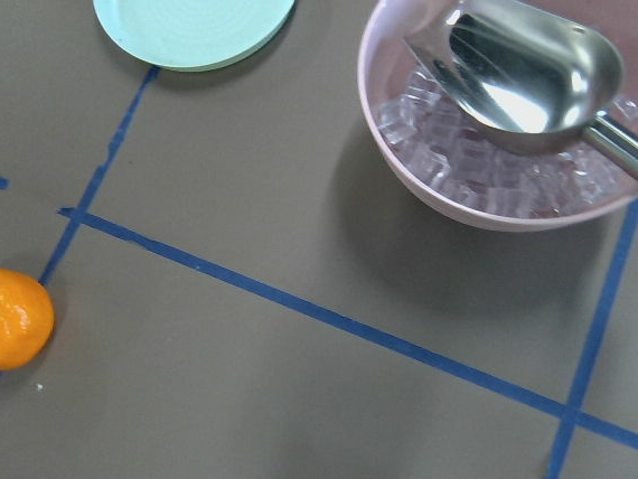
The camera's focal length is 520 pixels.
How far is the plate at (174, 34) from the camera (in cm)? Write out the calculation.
Physical size ≈ 14.4 cm
Edges: (109, 35), (272, 35)
Size in pixels = 272 - 109 = 163 px
Depth = focal length · physical size / size in pixels = 520 · 14.4 / 163 = 45.9 cm
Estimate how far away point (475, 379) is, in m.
0.370
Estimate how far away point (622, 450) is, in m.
0.351
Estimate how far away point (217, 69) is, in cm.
44.3
